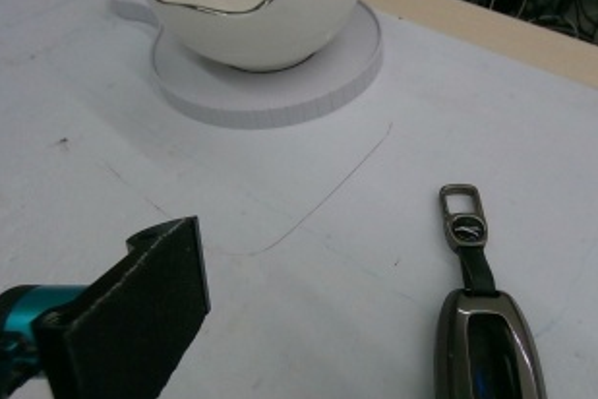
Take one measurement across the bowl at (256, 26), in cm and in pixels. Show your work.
True size ≈ 10.6 cm
Edge pixels: (163, 27), (341, 27)
Apparent size = 341 - 163 = 178 px
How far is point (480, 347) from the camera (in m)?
0.169
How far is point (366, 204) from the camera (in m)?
0.230
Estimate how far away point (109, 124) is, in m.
0.274
